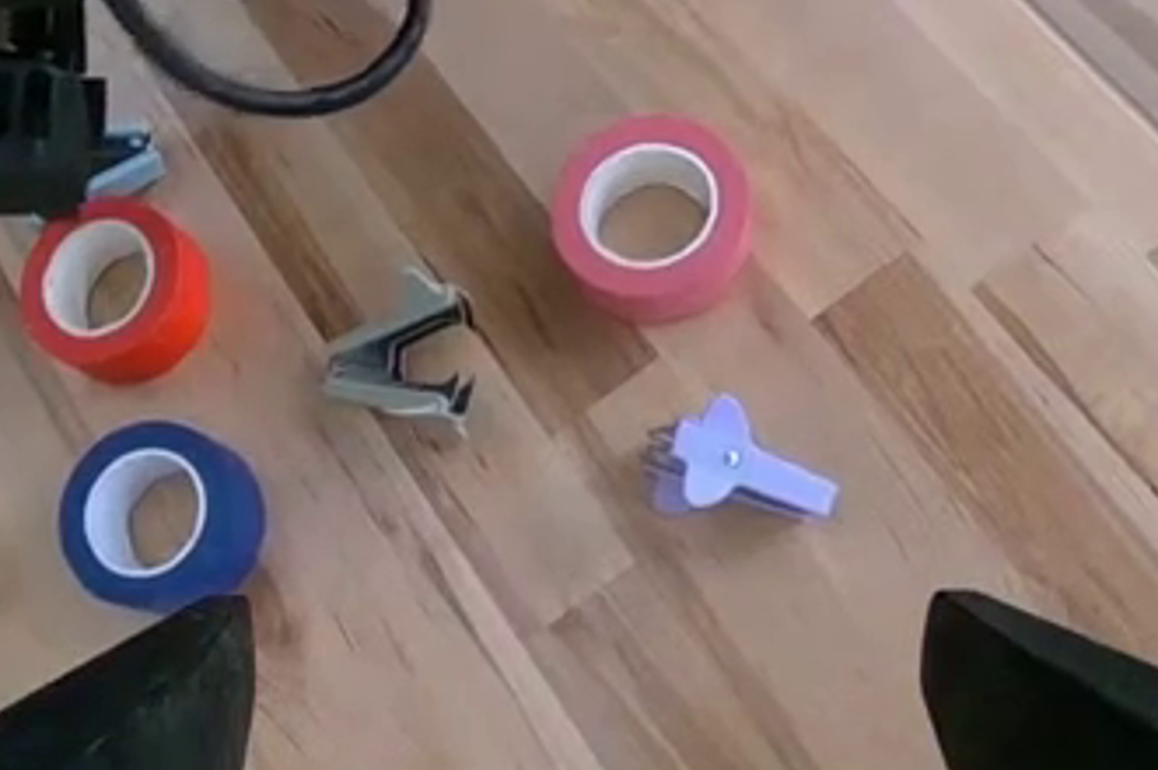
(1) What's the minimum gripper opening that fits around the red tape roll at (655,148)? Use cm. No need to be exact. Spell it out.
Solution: Six centimetres.
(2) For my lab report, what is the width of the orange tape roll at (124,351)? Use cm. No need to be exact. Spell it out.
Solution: Seven centimetres.
